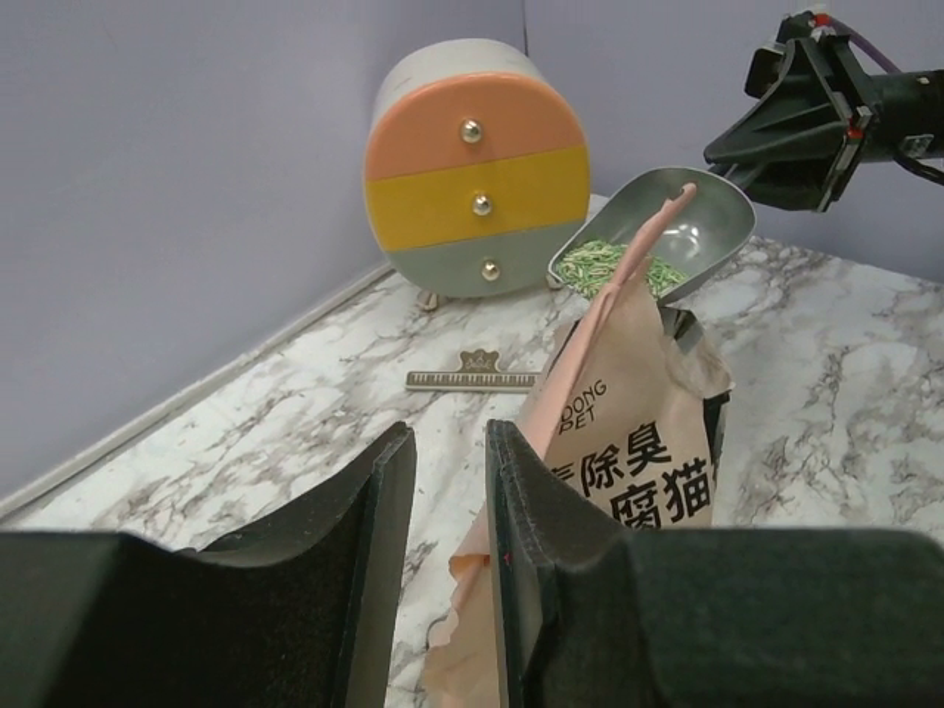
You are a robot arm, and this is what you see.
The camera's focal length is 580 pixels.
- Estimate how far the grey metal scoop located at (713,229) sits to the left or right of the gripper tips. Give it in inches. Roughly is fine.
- right 6 inches
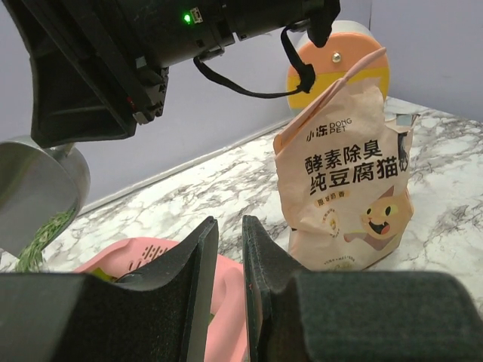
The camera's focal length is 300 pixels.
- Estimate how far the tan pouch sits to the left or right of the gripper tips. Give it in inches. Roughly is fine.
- right 5 inches
